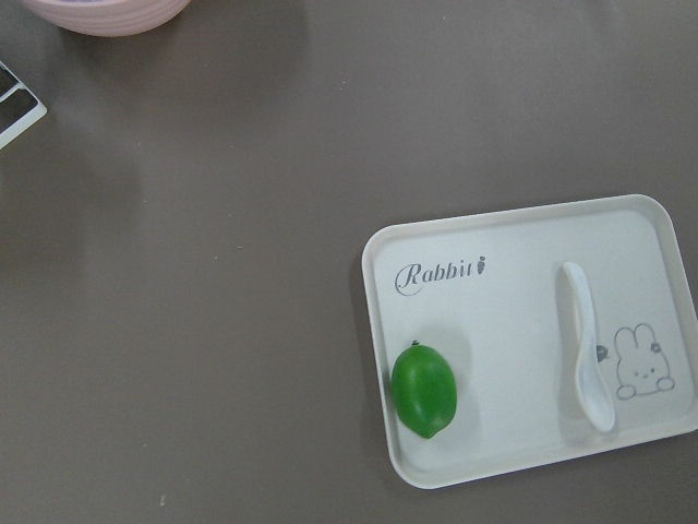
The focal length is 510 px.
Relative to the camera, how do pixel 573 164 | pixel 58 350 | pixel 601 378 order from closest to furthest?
1. pixel 58 350
2. pixel 601 378
3. pixel 573 164

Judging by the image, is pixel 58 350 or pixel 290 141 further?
pixel 290 141

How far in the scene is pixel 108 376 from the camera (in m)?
0.405

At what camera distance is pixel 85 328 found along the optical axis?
1.342ft

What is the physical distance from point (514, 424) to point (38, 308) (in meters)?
0.408

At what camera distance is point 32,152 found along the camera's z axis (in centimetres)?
42.9

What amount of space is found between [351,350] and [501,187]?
21.0cm

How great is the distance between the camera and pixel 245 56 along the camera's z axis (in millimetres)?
471

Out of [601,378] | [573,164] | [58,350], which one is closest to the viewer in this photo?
[58,350]

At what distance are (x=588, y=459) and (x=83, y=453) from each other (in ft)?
1.380

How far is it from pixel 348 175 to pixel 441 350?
7.00 inches

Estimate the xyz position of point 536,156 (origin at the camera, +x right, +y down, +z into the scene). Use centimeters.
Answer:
(18.1, -10.5, 49.3)

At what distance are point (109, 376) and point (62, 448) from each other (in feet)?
0.205

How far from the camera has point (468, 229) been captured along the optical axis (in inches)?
18.44

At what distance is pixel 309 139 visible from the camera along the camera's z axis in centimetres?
46.4

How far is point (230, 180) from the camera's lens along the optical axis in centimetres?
44.7

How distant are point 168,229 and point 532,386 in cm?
34.5

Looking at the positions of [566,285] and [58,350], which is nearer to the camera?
[58,350]

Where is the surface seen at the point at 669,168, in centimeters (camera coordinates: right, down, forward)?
(32.3, -9.7, 51.1)

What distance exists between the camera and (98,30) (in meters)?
0.396

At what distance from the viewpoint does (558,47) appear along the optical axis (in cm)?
51.9

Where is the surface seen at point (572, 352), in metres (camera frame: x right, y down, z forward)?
(0.201, 0.079, 0.460)

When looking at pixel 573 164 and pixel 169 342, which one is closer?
pixel 169 342
